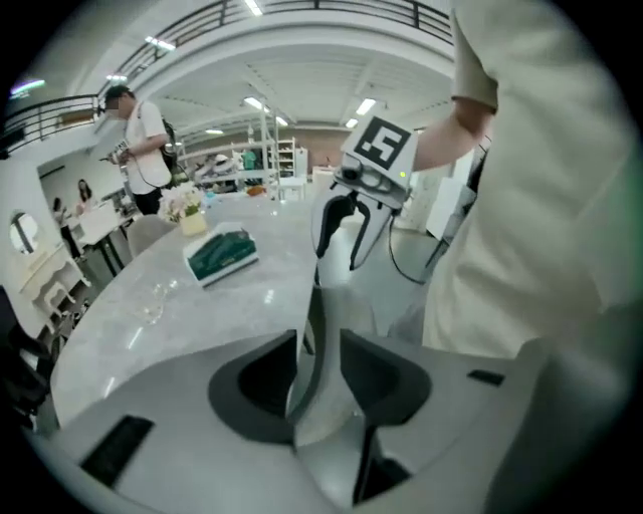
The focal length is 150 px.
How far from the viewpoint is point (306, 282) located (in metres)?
0.347

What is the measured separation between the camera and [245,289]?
1.029ft

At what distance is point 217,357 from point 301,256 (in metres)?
0.375

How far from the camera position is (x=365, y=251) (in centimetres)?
20.0

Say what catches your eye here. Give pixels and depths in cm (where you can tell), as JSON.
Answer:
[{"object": "person", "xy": [142, 152]}, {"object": "green-and-white packet", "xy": [222, 254], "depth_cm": 31.1}]

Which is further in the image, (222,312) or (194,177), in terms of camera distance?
(194,177)

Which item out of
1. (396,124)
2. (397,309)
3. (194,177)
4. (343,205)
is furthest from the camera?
(194,177)

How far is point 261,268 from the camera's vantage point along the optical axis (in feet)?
1.223

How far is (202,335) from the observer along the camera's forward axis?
21.6cm

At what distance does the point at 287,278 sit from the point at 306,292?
61mm

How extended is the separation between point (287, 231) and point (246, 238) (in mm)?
203

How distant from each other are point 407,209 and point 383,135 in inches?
118.73

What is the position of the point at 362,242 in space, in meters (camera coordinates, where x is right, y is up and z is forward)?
(0.057, 0.020, 0.202)

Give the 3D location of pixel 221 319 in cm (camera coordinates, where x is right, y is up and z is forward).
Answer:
(-18.9, -12.1, 24.9)

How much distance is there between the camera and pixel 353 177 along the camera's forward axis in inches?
7.68

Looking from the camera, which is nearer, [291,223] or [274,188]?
[291,223]

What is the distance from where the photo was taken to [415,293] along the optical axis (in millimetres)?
1378

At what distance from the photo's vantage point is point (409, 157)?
0.486 feet
